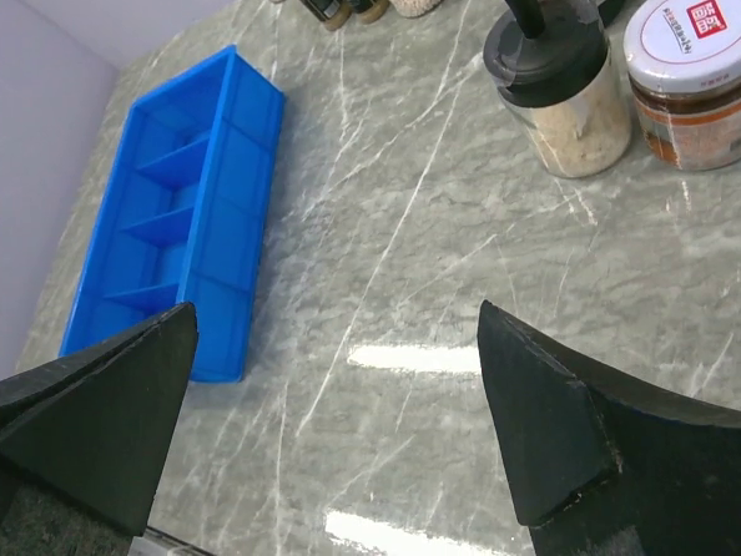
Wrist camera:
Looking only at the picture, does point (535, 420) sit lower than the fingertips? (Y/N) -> Y.
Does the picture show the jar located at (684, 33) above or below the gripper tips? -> Above.
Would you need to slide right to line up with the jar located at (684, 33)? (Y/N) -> Y.
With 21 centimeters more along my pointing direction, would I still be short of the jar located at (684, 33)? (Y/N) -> N.
